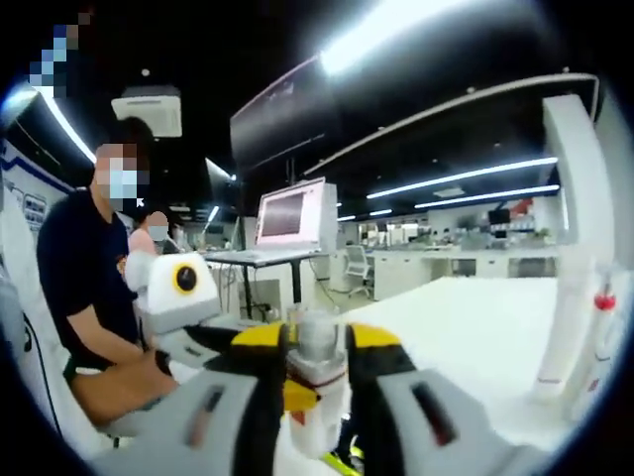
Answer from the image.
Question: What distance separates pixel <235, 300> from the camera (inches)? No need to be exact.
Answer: 65 inches

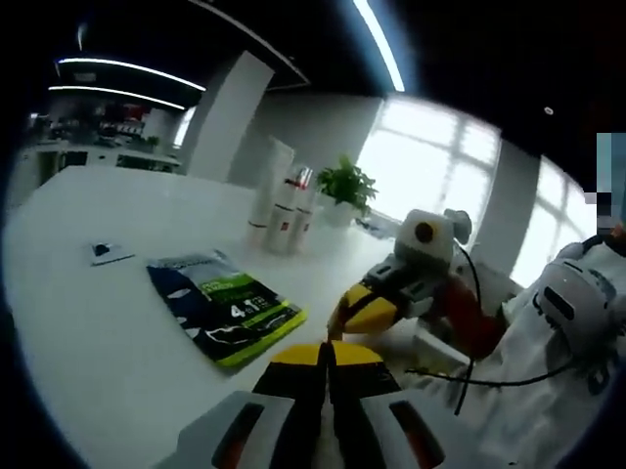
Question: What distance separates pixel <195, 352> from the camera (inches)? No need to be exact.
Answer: 4 inches

